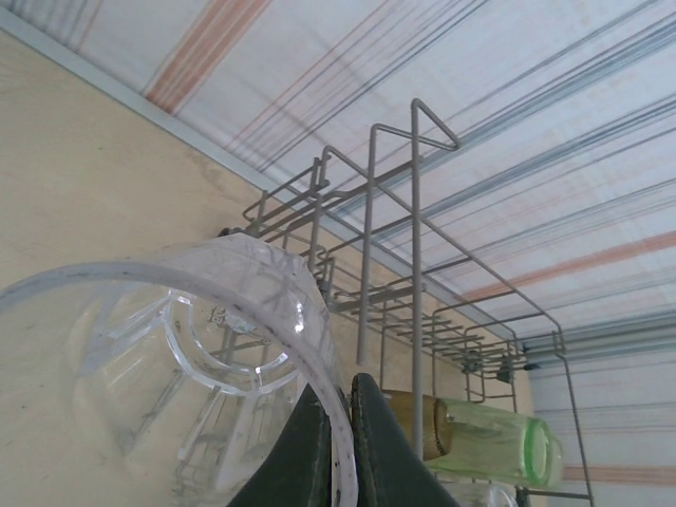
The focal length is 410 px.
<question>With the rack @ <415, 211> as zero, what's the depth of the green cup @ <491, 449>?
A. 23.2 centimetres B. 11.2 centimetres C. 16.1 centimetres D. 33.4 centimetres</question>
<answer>C. 16.1 centimetres</answer>
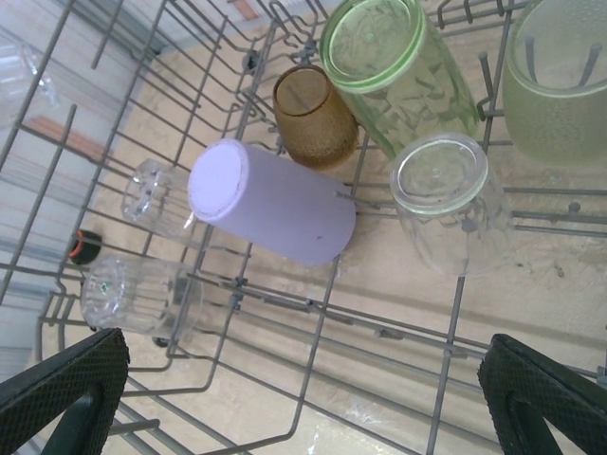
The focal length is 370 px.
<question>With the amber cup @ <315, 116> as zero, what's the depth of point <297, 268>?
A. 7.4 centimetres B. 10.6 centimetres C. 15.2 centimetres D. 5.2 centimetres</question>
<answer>B. 10.6 centimetres</answer>
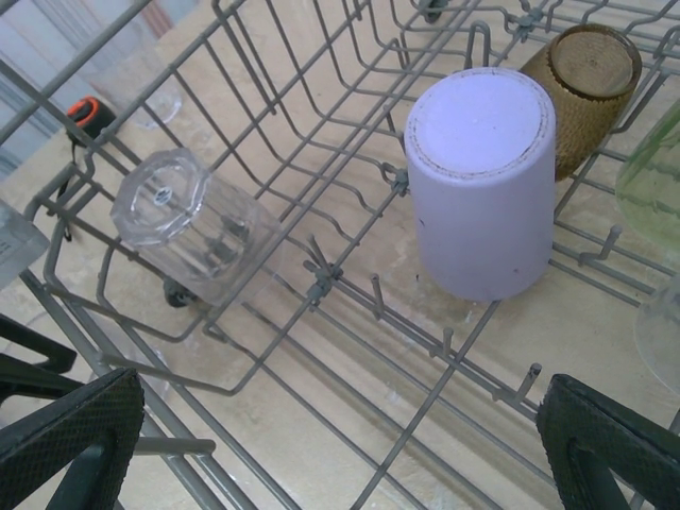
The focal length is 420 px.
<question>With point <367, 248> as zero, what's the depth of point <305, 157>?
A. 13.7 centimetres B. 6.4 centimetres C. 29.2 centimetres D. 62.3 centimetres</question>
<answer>B. 6.4 centimetres</answer>
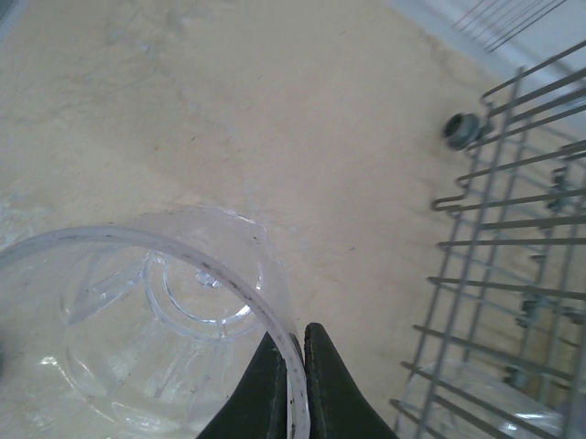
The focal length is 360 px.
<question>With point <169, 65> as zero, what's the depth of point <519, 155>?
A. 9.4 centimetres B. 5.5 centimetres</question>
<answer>A. 9.4 centimetres</answer>
